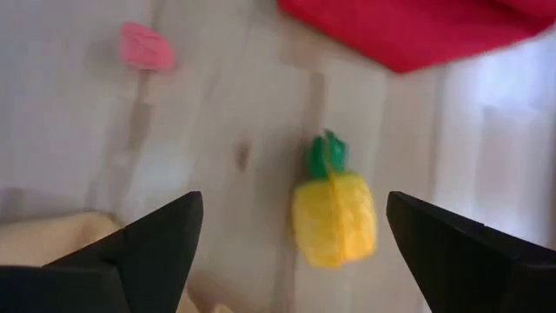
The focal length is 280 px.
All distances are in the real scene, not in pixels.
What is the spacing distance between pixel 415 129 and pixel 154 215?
19.5 cm

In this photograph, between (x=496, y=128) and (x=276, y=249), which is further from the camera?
(x=496, y=128)

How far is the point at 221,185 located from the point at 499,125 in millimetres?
225

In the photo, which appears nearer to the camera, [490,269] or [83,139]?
[490,269]

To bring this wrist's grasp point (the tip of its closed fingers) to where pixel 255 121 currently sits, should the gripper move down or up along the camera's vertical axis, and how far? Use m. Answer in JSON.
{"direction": "up", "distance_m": 0.041}

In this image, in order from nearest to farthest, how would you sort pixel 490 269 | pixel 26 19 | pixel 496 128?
pixel 490 269, pixel 26 19, pixel 496 128

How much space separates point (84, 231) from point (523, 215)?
1.028 feet

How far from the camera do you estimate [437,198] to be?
212 millimetres

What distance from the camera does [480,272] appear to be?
2.65 inches

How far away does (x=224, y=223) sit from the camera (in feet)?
0.594

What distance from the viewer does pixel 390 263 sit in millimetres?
202

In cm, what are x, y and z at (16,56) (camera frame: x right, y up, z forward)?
(-15.1, 5.8, 16.4)

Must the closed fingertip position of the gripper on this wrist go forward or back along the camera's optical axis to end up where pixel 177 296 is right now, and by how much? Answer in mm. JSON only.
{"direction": "back", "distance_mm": 24}

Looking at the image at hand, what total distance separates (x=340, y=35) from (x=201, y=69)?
98 millimetres

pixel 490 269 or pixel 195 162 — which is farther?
pixel 195 162

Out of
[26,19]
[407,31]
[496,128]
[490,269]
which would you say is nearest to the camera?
[490,269]

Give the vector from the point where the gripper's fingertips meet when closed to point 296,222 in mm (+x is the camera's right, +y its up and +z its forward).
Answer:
(2, -20, 57)

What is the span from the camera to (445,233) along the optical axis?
78 millimetres

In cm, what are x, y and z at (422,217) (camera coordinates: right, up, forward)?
(4.6, -1.9, 8.8)

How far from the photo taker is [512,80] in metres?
0.233

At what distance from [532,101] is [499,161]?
63 millimetres

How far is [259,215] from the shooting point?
0.186 metres

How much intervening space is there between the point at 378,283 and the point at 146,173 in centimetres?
17.3

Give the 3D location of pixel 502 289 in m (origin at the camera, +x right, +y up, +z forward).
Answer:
(0.050, -0.029, 0.062)

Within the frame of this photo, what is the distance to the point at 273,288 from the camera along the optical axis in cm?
18.4

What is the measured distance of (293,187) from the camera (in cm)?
19.1

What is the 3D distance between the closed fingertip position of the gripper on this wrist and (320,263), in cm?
6.2
